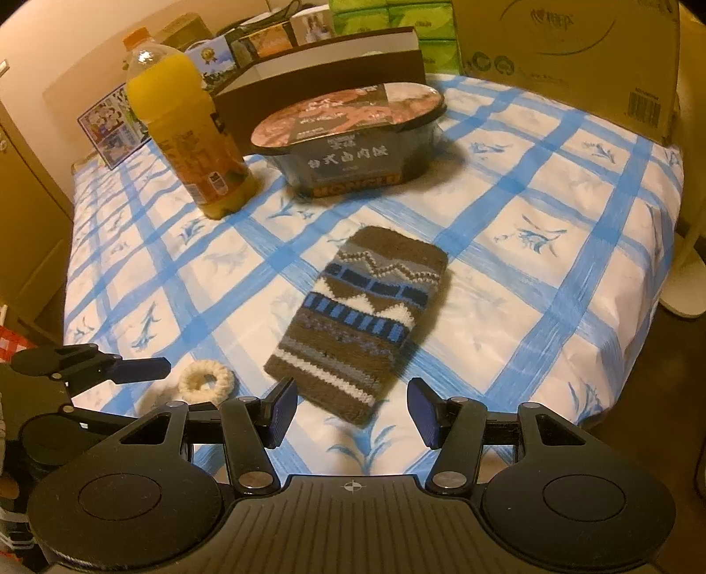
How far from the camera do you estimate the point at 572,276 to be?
0.227 meters

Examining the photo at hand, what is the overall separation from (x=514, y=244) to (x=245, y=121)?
41.1 centimetres

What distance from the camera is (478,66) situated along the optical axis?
467 mm

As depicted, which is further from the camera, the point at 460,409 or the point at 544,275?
the point at 544,275

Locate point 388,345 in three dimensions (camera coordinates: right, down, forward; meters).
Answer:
(0.024, 0.026, 0.211)

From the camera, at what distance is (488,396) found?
0.196 m

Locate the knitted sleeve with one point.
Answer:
(360, 318)

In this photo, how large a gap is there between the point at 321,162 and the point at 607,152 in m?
0.370

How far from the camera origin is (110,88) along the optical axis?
1.024 metres

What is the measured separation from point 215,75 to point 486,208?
92.4 centimetres

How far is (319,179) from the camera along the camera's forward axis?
33.2 cm

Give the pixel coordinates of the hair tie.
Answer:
[206, 380]

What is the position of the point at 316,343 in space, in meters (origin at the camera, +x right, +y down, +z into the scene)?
(-0.025, 0.027, 0.231)

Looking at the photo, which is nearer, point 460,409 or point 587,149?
point 460,409

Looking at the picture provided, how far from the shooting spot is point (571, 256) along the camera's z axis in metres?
0.237

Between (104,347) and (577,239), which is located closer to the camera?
(577,239)

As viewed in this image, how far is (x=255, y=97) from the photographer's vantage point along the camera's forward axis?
388mm

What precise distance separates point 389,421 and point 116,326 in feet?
1.111

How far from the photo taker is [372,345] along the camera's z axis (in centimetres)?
21.4

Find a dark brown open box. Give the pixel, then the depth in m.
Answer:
(318,66), 0.345 m
